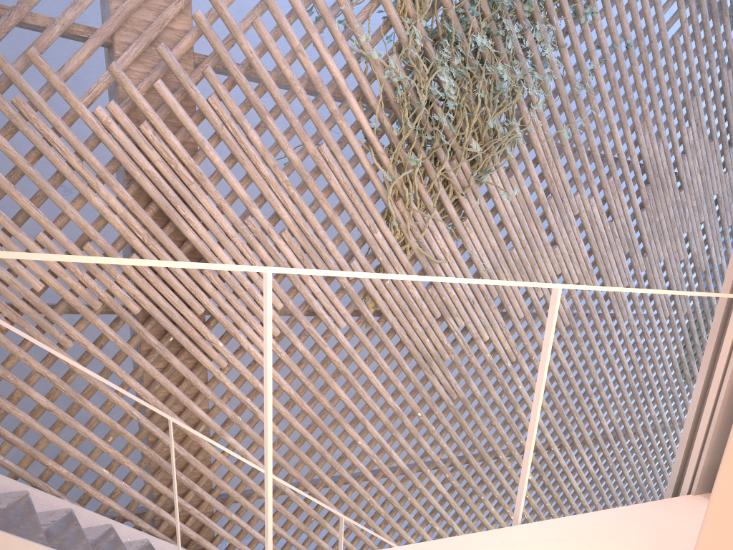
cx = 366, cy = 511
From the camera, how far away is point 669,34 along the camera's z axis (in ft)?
14.2

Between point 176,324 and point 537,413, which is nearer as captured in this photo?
point 537,413

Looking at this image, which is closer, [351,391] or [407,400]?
[407,400]

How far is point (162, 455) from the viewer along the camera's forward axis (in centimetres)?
232

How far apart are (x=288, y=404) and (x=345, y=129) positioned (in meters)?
1.04

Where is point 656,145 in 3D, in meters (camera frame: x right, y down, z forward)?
(1.52, -1.93, 3.10)

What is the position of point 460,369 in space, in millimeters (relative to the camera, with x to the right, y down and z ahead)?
(465, -704, 2907)

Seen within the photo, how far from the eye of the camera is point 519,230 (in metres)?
2.80

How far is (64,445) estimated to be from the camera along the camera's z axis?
2024 mm

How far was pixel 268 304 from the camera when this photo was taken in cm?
86

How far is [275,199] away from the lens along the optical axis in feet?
6.96

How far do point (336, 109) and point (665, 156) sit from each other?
6.83 ft

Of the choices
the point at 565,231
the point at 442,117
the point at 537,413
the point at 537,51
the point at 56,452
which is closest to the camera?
the point at 537,413

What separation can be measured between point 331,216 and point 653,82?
6.46 ft

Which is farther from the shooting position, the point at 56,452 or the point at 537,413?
the point at 56,452

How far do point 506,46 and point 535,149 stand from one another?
46cm

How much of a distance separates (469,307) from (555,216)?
26.0 inches

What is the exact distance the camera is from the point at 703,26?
3.01 m

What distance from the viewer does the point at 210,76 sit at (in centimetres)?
188

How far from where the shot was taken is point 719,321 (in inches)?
55.2

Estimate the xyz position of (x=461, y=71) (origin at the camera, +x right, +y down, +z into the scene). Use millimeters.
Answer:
(378, -1754, 2345)

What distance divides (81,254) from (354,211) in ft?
3.37

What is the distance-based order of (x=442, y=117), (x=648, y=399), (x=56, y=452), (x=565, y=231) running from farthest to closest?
1. (x=648, y=399)
2. (x=56, y=452)
3. (x=565, y=231)
4. (x=442, y=117)
